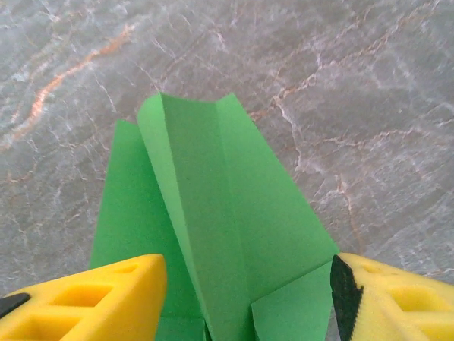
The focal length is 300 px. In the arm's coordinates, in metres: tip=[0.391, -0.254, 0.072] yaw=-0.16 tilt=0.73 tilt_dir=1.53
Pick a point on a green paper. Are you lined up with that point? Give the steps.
Green paper: pixel (306, 297)
Spot straight below the gripper: (256, 259)
Error right in the image ≈ 0.023 m
Error up in the image ≈ -0.017 m
Image right, in the arm's axes = (cos(yaw), sin(yaw)) = (cos(-0.16), sin(-0.16)) = (0.987, -0.159)
Image up, in the arm's axes = (-sin(yaw), cos(yaw)) = (0.159, 0.987)
Move = error right × image right + error up × image up = 0.023 × (0.987, -0.159) + (-0.017) × (0.159, 0.987) = (0.020, -0.020) m
Target = tip + move = (0.391, -0.254) + (0.020, -0.020) = (0.411, -0.274) m
Length of the move = √(0.020² + (-0.020)²) = 0.028 m
Lined up (within 0.02 m)? 0.028 ≥ 0.02, so no
